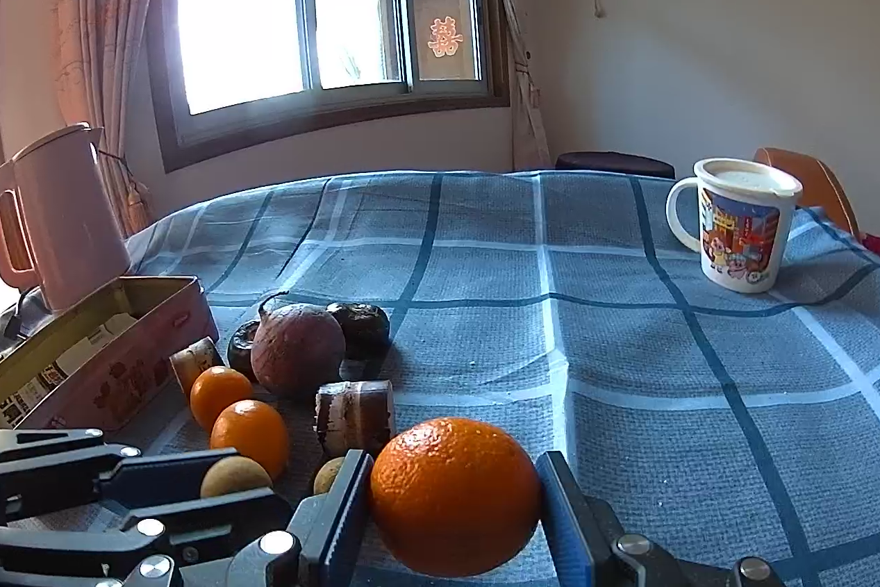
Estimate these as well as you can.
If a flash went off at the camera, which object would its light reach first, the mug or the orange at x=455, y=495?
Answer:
the orange
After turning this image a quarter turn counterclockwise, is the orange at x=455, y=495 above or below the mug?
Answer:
below
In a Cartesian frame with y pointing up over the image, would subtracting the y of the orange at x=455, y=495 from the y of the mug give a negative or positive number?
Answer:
positive
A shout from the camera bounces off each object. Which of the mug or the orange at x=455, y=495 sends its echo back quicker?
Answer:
the orange
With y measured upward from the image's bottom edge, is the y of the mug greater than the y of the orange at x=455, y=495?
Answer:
yes
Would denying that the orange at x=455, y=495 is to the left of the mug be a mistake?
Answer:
yes
